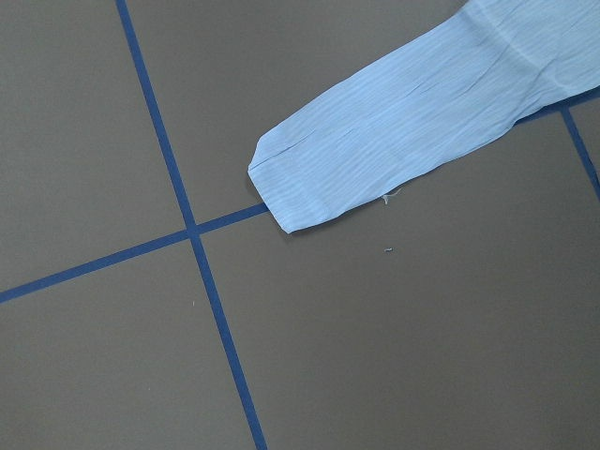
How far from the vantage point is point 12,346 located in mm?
422

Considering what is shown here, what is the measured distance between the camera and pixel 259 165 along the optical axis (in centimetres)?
43.7

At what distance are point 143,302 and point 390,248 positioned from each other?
0.248 metres

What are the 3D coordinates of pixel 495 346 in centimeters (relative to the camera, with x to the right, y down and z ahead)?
(18.9, 11.5, 42.2)

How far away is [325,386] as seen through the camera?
41.8 cm

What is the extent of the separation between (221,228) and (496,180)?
0.922 ft

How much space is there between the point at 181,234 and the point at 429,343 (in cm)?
26.6

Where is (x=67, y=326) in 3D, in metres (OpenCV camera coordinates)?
(-0.228, 0.097, 0.425)

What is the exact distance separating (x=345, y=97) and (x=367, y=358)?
26.2 centimetres

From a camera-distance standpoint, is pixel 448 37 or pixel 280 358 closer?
pixel 280 358

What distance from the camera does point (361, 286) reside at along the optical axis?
16.89 inches

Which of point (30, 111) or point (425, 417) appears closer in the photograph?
point (425, 417)

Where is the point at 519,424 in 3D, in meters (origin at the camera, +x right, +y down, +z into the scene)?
(0.209, 0.187, 0.413)

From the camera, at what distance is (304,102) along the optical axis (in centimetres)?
45.1

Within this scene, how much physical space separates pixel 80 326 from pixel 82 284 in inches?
1.61

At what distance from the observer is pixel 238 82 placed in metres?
0.453

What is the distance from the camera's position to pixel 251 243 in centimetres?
43.4

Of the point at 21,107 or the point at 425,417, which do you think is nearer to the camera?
the point at 425,417

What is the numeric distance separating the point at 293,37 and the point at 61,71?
0.807ft

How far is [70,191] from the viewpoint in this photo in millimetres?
440

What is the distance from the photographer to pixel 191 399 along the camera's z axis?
41.6 centimetres
